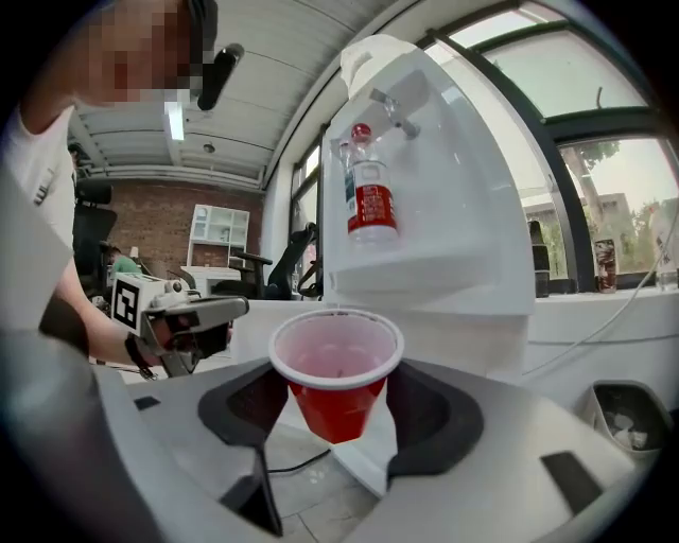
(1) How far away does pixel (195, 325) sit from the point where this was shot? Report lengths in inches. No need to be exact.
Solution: About 6 in
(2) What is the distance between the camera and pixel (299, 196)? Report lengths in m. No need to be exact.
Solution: About 2.15 m
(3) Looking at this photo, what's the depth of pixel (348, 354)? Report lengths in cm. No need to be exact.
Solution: About 10 cm
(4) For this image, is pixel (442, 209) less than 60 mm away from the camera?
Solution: No
